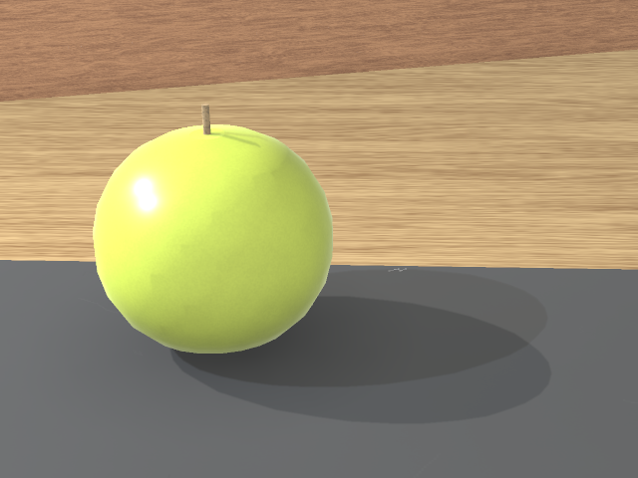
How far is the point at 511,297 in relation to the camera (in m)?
0.441

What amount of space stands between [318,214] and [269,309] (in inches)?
1.40

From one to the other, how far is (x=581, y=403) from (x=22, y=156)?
2849 millimetres

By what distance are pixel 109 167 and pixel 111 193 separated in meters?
2.641

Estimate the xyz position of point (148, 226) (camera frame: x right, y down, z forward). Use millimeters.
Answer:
(-54, -4, 368)

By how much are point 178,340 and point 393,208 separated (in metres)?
2.301

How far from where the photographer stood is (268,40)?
3.640 meters

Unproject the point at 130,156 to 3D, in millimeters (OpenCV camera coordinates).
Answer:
(-63, -27, 392)

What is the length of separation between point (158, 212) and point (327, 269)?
0.212ft

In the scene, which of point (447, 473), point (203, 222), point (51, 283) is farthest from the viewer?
point (51, 283)

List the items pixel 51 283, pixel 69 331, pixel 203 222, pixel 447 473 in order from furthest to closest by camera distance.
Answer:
pixel 51 283 > pixel 69 331 > pixel 203 222 > pixel 447 473

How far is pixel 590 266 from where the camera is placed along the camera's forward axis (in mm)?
2360

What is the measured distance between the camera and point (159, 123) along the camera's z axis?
3300 millimetres

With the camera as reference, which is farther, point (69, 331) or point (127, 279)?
point (69, 331)

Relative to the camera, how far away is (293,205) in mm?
377

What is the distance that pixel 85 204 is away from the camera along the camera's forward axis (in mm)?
2748

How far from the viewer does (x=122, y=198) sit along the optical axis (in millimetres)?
376

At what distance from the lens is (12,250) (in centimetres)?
251.3

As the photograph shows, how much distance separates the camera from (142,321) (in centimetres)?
38.2

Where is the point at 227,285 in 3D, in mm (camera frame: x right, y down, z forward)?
(-29, 15, 367)

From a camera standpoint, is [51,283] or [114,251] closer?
[114,251]

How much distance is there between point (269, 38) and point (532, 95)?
82.9 centimetres
